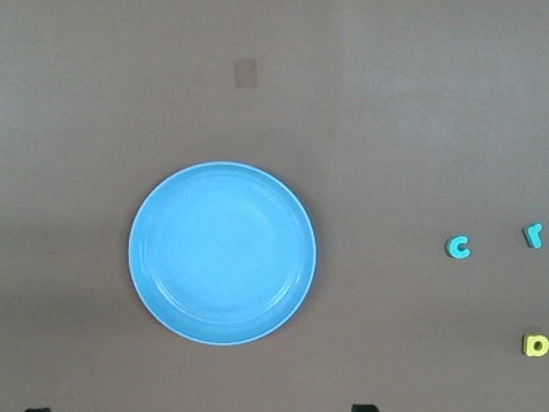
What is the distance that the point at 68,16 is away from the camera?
0.516m

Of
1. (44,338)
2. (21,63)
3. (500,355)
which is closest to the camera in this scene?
(21,63)

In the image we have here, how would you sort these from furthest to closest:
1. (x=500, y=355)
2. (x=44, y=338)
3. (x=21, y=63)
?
(x=500, y=355) > (x=44, y=338) > (x=21, y=63)

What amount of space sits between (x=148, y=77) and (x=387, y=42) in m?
0.251

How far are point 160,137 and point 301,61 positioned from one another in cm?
16.8

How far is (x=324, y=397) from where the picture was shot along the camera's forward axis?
57.8 cm

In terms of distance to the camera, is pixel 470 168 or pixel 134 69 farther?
pixel 470 168

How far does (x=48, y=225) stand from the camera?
1.763 feet

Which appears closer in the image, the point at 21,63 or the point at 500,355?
the point at 21,63

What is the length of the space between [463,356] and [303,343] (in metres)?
0.184

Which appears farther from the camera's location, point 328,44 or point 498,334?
point 498,334

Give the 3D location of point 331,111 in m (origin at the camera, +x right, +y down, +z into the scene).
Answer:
(0.059, -0.100, 0.544)

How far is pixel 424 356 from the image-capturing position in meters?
0.580

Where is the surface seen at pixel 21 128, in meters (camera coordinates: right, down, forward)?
(-0.272, -0.084, 0.524)

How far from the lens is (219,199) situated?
543 mm

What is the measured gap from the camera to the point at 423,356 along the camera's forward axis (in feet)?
1.904

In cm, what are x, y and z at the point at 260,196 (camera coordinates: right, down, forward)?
(-1.5, -0.9, 54.5)

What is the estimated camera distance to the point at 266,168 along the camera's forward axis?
54.6cm

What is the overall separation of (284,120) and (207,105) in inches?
3.25

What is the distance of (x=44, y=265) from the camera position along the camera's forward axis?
1.778 feet

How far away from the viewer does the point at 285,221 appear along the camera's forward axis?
548 millimetres

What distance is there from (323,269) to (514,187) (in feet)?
0.737

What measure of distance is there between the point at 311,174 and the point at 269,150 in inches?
2.05
